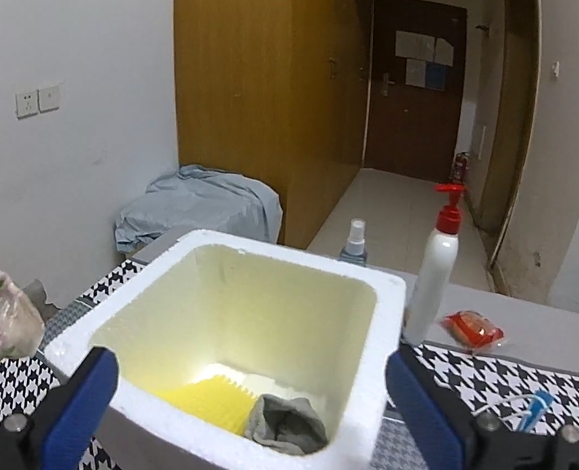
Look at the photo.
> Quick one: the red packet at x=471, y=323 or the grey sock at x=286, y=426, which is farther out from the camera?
The red packet
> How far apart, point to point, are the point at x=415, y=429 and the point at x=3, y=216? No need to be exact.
Approx. 1.17 m
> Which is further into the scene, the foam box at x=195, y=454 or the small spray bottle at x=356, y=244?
The small spray bottle
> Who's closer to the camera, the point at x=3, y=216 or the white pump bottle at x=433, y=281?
The white pump bottle at x=433, y=281
